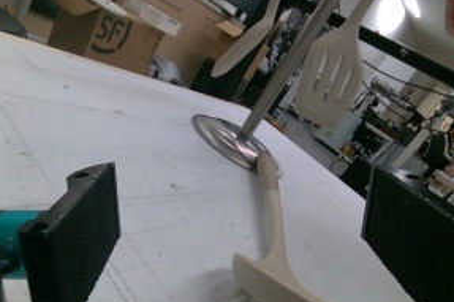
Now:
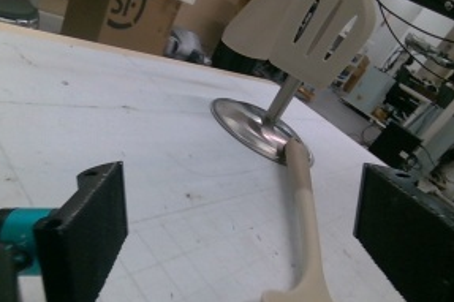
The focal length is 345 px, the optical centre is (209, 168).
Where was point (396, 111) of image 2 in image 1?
[363, 148]
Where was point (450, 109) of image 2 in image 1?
[410, 148]
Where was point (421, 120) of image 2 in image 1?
[385, 157]
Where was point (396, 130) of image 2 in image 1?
[362, 164]
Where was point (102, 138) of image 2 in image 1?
[99, 133]
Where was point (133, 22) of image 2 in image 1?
[116, 48]
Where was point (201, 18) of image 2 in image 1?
[181, 49]
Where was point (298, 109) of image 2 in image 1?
[270, 132]
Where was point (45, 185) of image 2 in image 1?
[53, 162]
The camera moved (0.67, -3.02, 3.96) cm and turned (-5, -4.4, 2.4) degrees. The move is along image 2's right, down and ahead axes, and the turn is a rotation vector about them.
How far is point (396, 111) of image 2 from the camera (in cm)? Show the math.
Match in image 1: (363, 148)
Lens distortion: small
With the camera's turn undone = (363, 148) rotated by (5, 4.4, -2.4) degrees = (396, 109)
Disparity in y = 109 − 111 = -2 px, too small to triangulate
Depth by eye ≈ 413.7 cm
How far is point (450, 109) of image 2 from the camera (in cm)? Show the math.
Match in image 1: (410, 148)
Lens distortion: small
With the camera's turn undone = (410, 148) rotated by (5, 4.4, -2.4) degrees = (448, 106)
Disparity in y = 106 − 109 = -3 px, too small to triangulate
Depth by eye ≈ 291.7 cm
